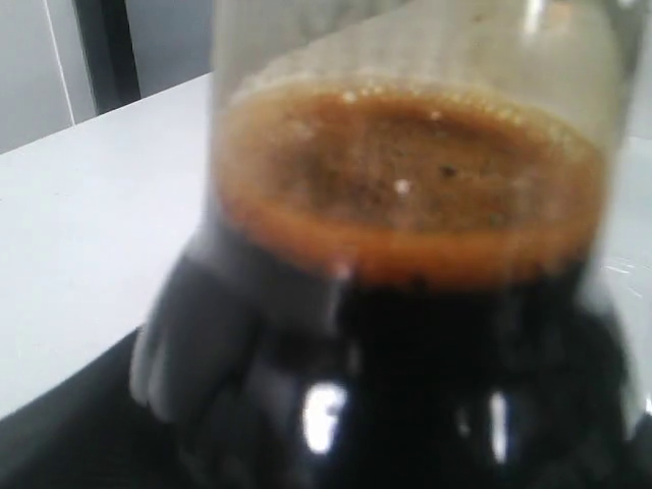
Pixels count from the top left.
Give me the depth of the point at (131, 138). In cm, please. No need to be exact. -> Close to 50 centimeters.
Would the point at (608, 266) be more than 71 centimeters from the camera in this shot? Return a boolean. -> False
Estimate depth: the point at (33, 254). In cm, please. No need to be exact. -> Estimated at 35 centimeters.
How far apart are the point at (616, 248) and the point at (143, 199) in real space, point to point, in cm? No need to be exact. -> Straight line: 36 centimeters.
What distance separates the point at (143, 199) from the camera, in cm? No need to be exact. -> Depth: 41 centimeters.
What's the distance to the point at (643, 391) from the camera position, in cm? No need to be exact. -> Close to 26 centimeters.
